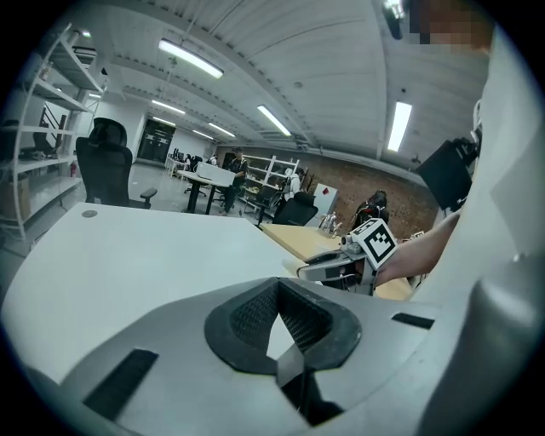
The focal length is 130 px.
[request] How far does the camera sit from the spot at pixel (x=271, y=123)?
[reply] 3.59 metres
[request] If I'm looking through this camera, how far away is the spot at pixel (x=387, y=155)?
[reply] 2.50 metres
[request] The spot at pixel (x=337, y=157) from the spot at pixel (x=307, y=164), distance?
[reply] 1.03 metres
[request] Next: depth of the spot at pixel (x=206, y=154) minus depth of the spot at pixel (x=337, y=157).
[reply] 1.54 metres
[request] how far the spot at pixel (x=244, y=101) from the spot at pixel (x=387, y=155)
[reply] 3.95 metres
[request] Distance, the spot at pixel (x=271, y=123) to the spot at pixel (x=206, y=154)?
[reply] 3.12 metres
